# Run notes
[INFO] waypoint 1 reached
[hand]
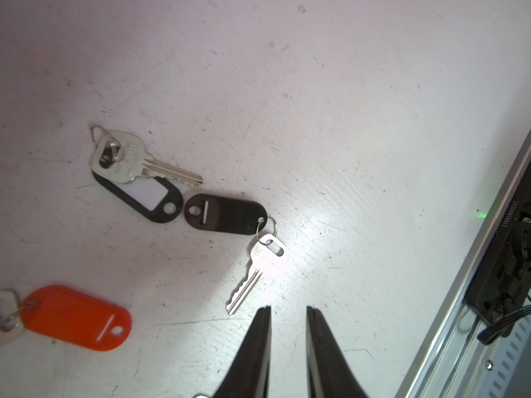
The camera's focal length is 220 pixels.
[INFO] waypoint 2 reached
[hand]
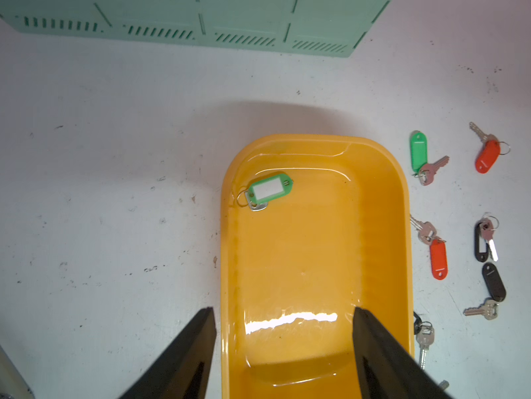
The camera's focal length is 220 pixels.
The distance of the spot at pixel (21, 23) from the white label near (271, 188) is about 25.2 cm.
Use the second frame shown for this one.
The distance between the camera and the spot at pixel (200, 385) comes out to 8.4 cm.
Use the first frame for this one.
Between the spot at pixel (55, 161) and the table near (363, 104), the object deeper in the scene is the table near (363, 104).
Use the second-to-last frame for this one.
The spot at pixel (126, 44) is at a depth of 12.7 cm.
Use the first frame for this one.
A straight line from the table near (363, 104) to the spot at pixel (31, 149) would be 20.0 cm long.
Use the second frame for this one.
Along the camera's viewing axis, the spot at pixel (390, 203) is 20.9 cm out.
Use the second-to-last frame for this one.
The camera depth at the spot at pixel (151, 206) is 13.3 cm.
